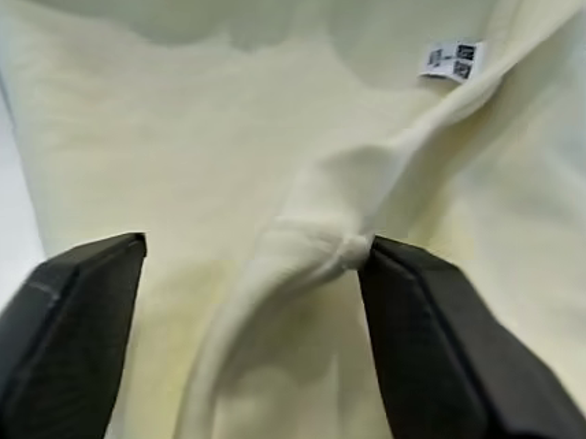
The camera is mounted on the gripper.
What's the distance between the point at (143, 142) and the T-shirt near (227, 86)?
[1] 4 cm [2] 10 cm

1

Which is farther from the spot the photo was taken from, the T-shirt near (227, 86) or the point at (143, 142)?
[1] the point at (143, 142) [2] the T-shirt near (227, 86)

2

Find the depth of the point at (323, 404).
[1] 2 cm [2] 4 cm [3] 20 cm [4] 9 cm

4

